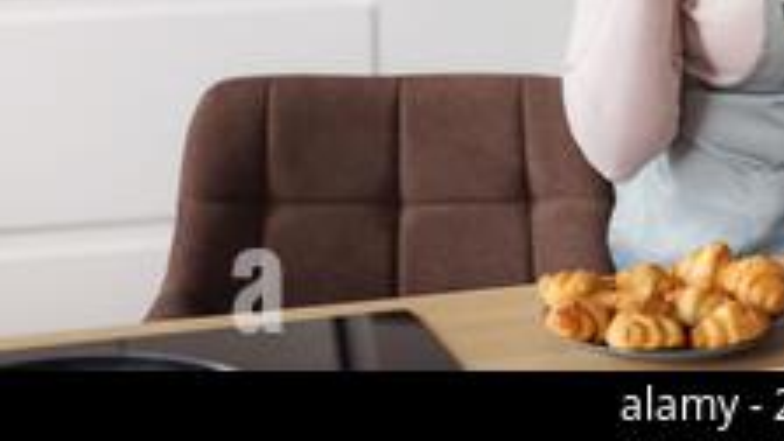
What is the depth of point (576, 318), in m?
3.598
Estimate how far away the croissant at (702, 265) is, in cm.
365.2
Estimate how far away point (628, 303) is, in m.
3.607
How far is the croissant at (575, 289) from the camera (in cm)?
362.6
